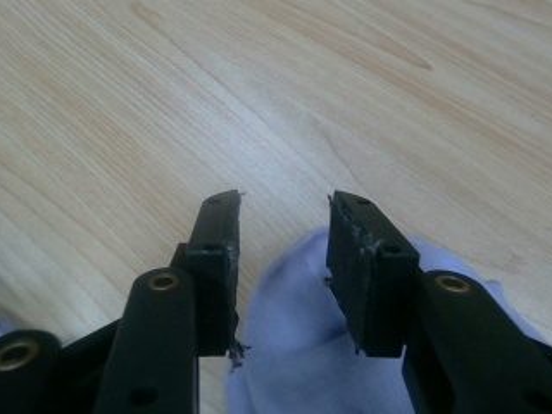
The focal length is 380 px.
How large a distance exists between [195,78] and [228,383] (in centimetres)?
13.3

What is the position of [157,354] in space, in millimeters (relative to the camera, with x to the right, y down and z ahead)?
(-17, 21, 53)

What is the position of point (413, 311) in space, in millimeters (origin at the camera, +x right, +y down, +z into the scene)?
(26, 20, 74)

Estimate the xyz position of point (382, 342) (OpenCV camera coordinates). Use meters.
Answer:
(0.021, 0.028, 0.078)

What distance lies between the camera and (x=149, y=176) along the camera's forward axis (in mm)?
158

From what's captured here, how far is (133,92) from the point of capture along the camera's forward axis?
0.566ft

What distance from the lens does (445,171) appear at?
163 millimetres

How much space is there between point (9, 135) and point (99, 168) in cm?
4.8

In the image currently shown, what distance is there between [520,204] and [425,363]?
119 millimetres

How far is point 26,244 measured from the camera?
0.147m

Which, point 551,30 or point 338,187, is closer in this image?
point 338,187

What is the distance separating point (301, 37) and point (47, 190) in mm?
138

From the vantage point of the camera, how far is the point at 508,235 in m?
0.154

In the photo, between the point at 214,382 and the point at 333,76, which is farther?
the point at 333,76

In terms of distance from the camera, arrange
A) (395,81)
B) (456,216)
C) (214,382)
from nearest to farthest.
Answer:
(214,382) < (456,216) < (395,81)

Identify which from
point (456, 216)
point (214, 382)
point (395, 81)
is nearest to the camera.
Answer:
point (214, 382)

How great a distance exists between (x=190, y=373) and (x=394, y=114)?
0.151 m

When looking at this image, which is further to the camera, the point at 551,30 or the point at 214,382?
the point at 551,30

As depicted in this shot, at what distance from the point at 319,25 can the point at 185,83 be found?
2.89 inches

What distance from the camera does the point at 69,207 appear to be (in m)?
0.152

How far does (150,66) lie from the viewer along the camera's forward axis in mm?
178

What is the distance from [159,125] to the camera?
6.58 inches

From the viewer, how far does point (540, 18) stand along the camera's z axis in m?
0.192
